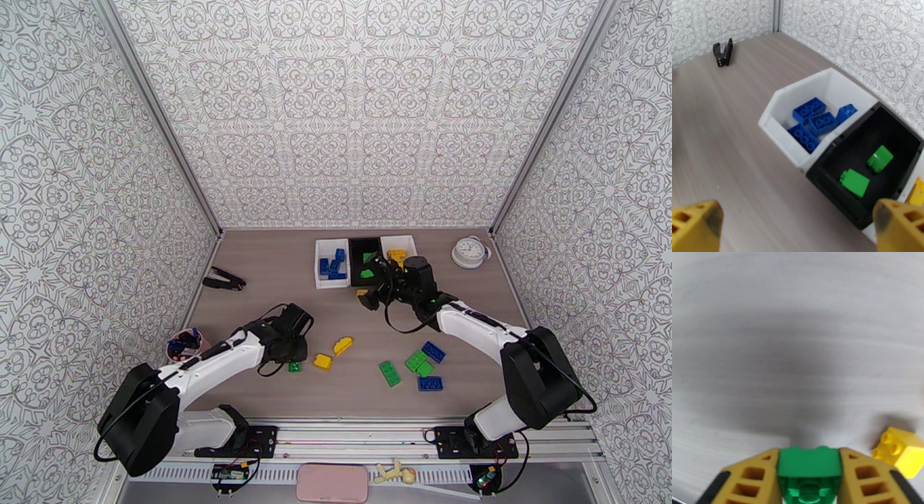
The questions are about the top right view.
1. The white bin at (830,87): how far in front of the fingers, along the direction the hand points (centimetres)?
30.0 cm.
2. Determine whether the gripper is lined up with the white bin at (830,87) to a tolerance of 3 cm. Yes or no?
No.
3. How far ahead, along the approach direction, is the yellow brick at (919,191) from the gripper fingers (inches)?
3.7 in.
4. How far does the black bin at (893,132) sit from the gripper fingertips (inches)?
10.3 in.
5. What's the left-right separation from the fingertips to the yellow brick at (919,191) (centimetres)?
21.1 cm to the right.
